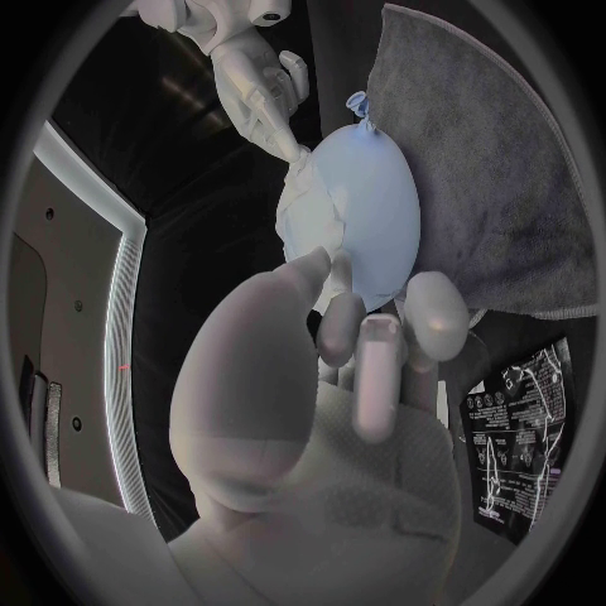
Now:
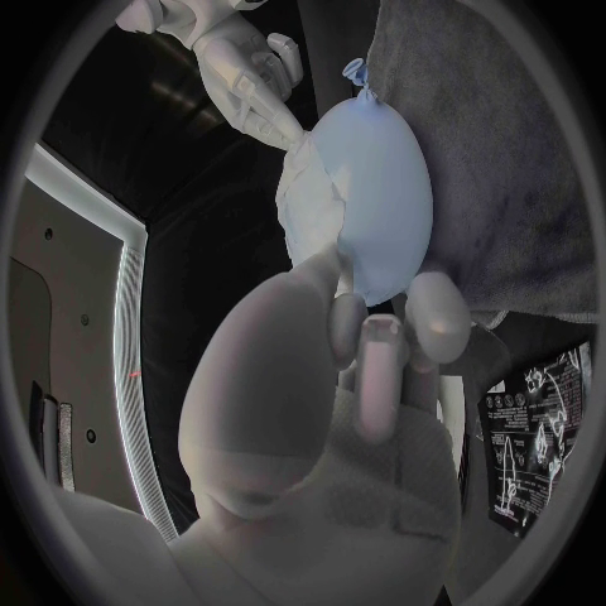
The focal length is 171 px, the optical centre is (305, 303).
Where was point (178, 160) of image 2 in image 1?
[182, 159]
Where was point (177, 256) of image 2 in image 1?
[175, 254]
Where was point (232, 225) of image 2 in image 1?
[231, 228]
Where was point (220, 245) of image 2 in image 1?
[218, 247]
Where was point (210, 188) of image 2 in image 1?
[211, 190]
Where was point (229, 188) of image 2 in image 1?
[230, 192]
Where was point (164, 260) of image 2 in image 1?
[162, 256]
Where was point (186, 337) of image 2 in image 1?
[178, 335]
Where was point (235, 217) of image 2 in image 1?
[234, 221]
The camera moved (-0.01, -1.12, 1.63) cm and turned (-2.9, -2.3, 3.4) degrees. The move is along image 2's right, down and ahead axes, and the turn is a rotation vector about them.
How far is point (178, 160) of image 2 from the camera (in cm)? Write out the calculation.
Match in image 1: (182, 159)
Lens distortion: too large to triangulate
Depth ≈ 75.2 cm
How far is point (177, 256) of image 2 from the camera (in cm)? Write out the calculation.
Match in image 1: (175, 254)
Lens distortion: too large to triangulate
Depth ≈ 87.2 cm
